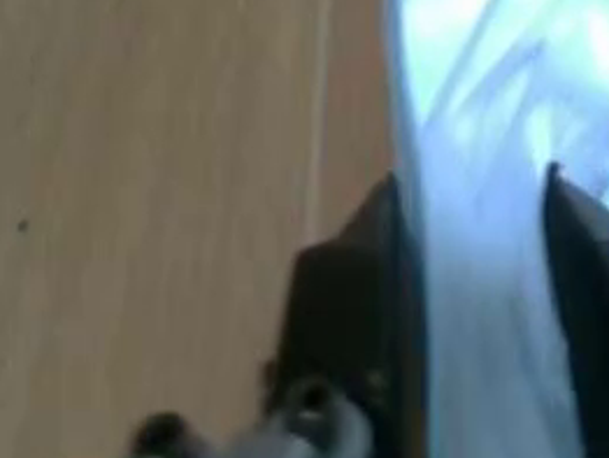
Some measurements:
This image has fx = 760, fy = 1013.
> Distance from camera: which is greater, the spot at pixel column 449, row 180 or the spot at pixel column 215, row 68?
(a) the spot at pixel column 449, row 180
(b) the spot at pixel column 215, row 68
(b) the spot at pixel column 215, row 68
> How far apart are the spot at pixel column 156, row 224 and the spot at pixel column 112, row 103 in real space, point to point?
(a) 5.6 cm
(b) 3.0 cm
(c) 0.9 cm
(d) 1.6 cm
(b) 3.0 cm
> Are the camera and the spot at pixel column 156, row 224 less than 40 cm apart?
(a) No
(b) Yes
(b) Yes
